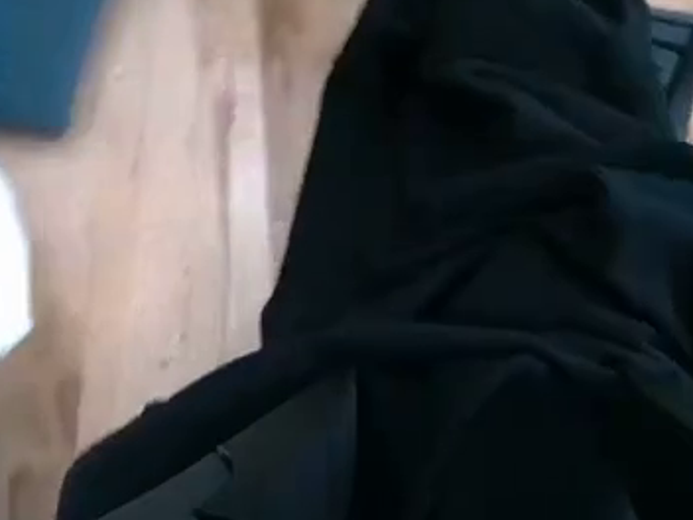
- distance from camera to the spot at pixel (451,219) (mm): 128
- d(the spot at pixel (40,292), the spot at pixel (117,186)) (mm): 34
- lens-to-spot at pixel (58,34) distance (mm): 195
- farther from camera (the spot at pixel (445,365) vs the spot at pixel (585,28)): spot at pixel (585,28)
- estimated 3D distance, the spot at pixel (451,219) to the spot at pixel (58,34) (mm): 134
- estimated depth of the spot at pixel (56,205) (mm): 179
